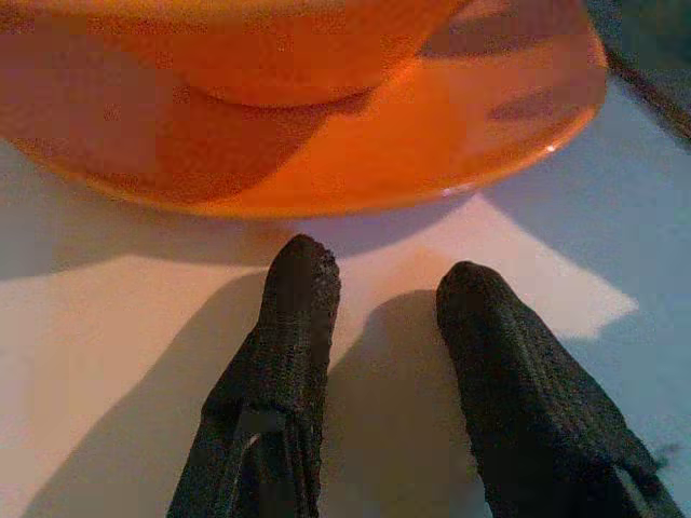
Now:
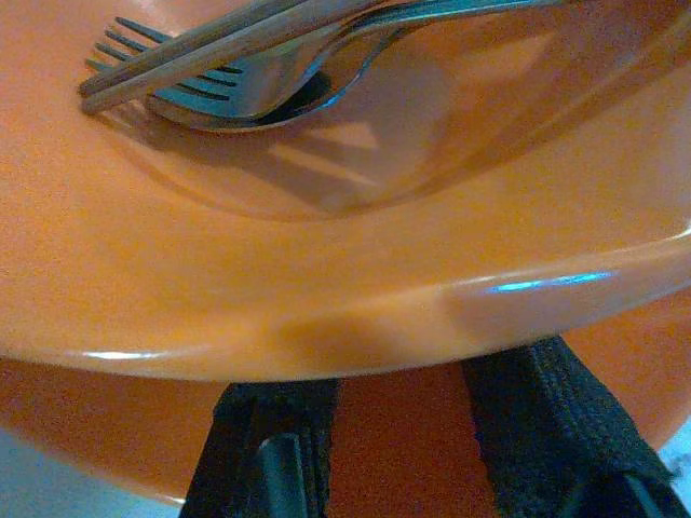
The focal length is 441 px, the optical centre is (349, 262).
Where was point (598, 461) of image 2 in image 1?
on the gripper
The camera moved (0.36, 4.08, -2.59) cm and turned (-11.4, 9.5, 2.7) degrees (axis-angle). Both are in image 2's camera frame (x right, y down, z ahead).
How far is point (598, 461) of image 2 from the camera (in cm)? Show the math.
In image 1: it moves with the camera, so can't triangulate
Depth ≈ 5.5 cm
